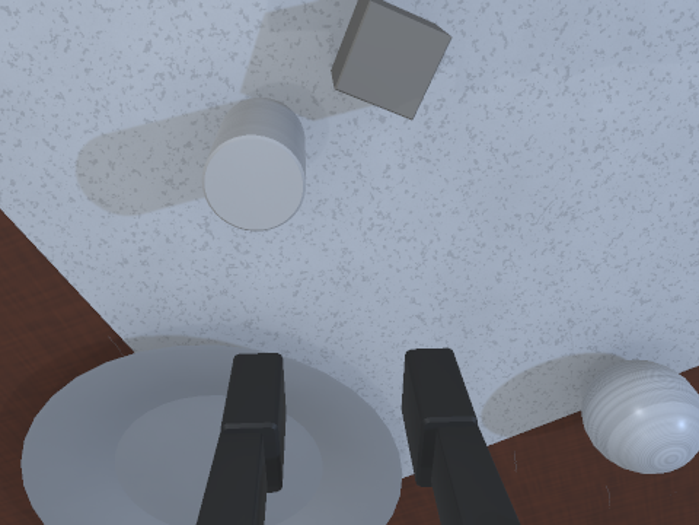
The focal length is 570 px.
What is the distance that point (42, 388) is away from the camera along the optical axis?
11.90 inches

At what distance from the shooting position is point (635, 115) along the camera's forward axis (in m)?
0.246

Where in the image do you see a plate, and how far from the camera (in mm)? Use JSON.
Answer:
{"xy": [166, 438], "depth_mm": 319}

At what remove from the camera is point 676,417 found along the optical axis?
272mm

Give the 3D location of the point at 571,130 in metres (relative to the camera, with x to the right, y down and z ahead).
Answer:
(0.095, -0.056, 0.247)

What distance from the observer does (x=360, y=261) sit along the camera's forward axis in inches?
10.77

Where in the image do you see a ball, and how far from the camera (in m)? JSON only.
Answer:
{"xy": [644, 416], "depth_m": 0.275}

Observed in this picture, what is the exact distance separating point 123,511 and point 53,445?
71mm

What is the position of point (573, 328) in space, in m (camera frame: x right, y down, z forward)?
(0.118, 0.035, 0.304)

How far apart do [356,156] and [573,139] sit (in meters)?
0.094

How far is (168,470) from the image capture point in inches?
13.10

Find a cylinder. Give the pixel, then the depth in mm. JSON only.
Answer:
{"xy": [257, 165], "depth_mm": 193}

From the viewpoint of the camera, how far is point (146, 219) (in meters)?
0.254

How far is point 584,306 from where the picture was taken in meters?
0.297

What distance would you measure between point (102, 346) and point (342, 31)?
0.640 feet

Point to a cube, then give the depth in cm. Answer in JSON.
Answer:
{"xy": [388, 57], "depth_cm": 19.6}

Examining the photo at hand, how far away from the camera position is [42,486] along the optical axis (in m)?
0.316

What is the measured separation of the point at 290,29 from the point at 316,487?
0.860ft

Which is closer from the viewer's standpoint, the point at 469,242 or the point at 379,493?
the point at 469,242
